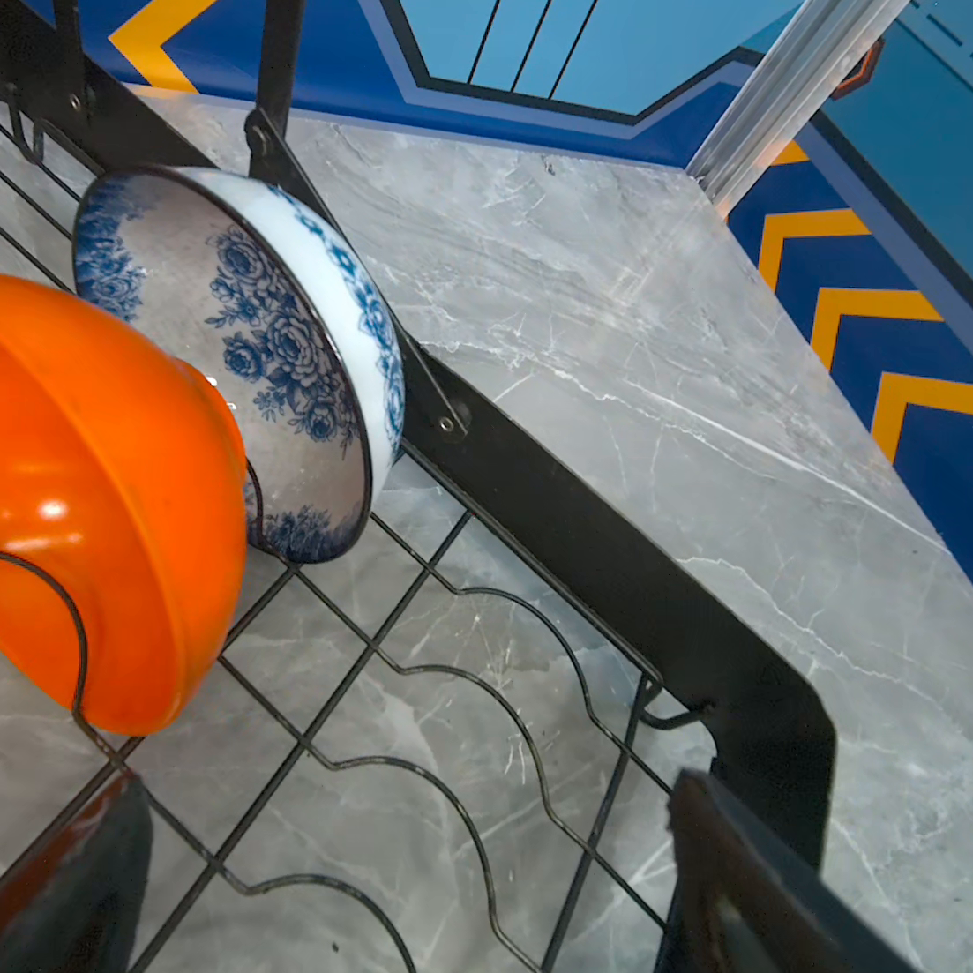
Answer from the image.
Q1. How far forward is the plain orange bowl @ (42,500), measured from the fingertips along where the gripper points? No need to be exact. Reply in plain English.
A1. That'd be 88 millimeters.

Q2. How far forward is the white-blue floral bowl @ (244,345), measured from the fingertips along where the gripper points? No need to be exact. Reply in plain English.
A2. That'd be 159 millimeters.

Q3. Lateral offset, tool tip to the plain orange bowl @ (42,500)? No need to be exact. Reply in plain English.
A3. It comes to 103 millimeters to the left.

